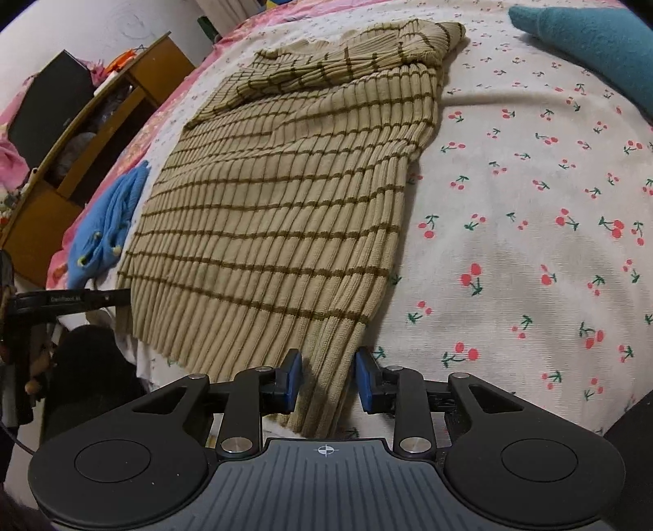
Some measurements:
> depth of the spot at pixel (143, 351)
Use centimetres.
26.3 centimetres.
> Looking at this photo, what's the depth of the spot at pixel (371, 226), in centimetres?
18.8 centimetres.
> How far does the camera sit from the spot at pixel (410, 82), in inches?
8.4 inches.
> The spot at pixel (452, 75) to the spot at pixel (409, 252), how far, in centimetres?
20.0 centimetres.
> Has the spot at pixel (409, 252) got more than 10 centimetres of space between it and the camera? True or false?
True.
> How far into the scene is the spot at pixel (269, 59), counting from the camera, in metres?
0.402 metres.
